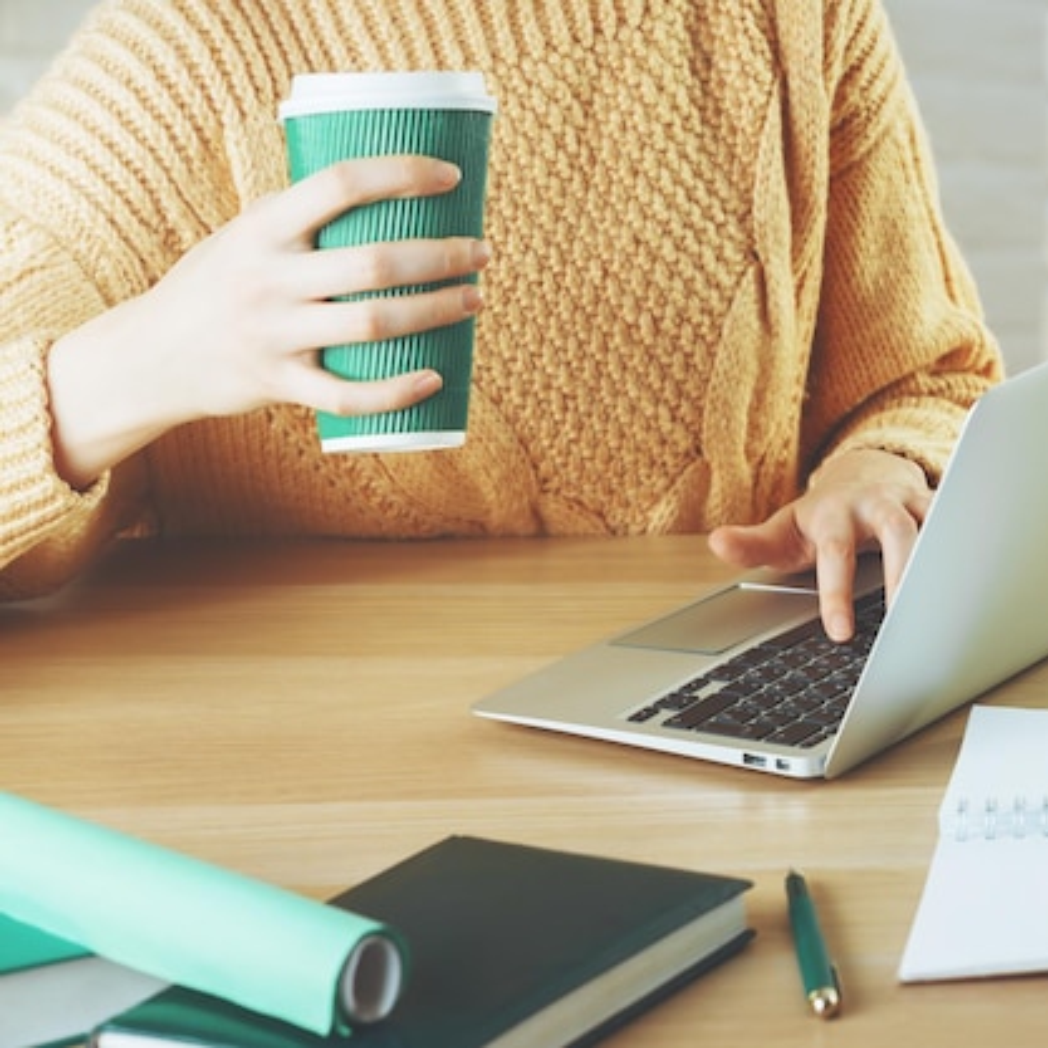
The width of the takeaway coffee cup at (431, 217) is 74 millimeters.
